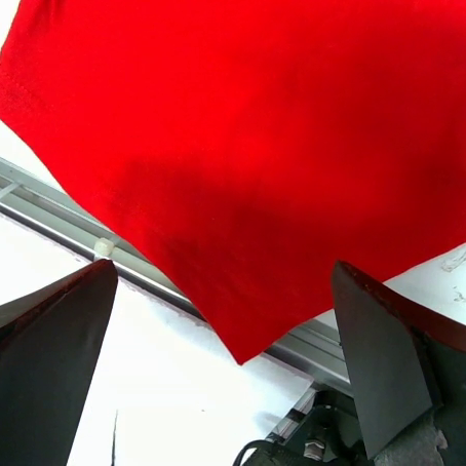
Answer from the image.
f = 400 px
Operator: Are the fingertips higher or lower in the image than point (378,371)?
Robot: higher
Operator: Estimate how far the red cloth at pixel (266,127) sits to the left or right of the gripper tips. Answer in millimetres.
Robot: 15 mm to the right
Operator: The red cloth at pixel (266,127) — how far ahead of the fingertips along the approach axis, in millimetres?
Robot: about 34 mm
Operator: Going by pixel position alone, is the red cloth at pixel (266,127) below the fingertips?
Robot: no
